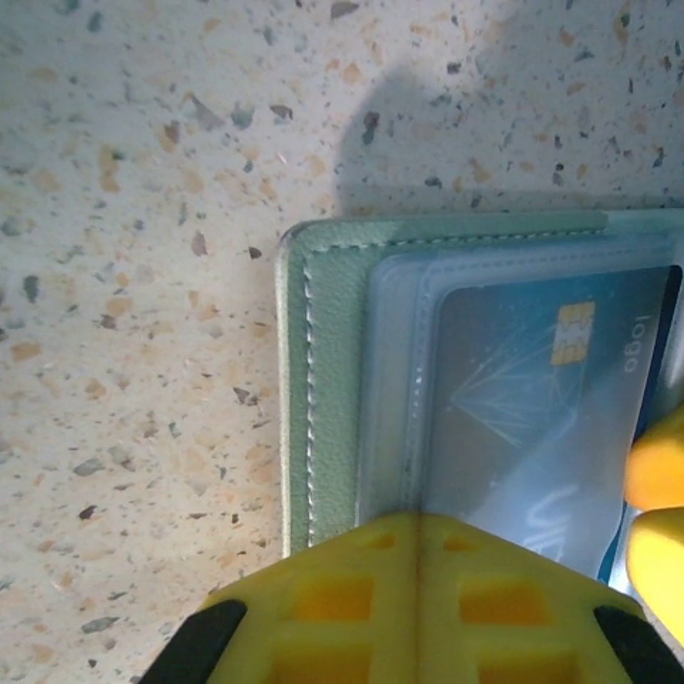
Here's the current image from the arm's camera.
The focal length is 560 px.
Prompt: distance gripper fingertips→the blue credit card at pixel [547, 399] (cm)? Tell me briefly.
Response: approx 3 cm

